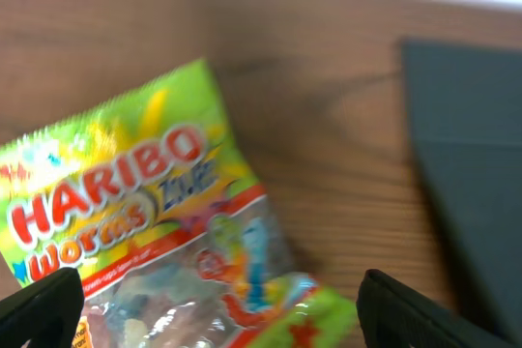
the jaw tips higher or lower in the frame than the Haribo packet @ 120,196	Lower.
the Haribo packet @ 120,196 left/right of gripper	Left.
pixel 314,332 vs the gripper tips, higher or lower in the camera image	Lower.
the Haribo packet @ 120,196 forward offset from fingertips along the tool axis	7.1 centimeters.
